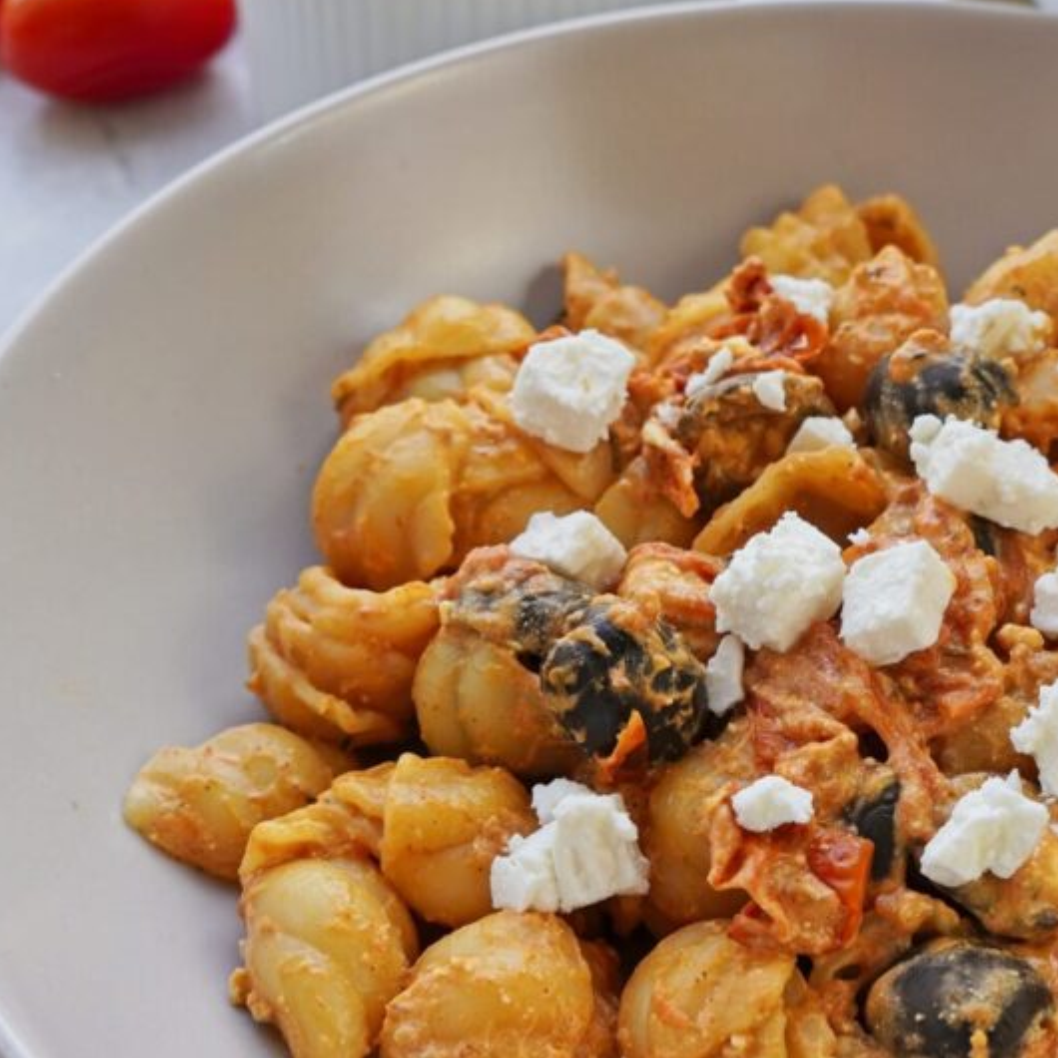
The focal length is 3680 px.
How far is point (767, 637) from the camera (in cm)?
40.7
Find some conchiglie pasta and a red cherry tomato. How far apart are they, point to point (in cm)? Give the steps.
Conchiglie pasta: at (440, 488), depth ≈ 43.0 cm
Red cherry tomato: at (116, 20), depth ≈ 57.5 cm
Difference in the image plane ≈ 10.0 cm
Depth difference = 57.5 - 43.0 = 14.5 cm
Total distance = √(difference in the image plane² + depth difference²) = √(10.0² + 14.5²) = 17.6 cm
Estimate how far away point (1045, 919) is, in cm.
39.1
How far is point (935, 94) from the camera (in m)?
0.49
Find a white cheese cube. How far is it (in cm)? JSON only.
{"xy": [991, 476], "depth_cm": 42.2}
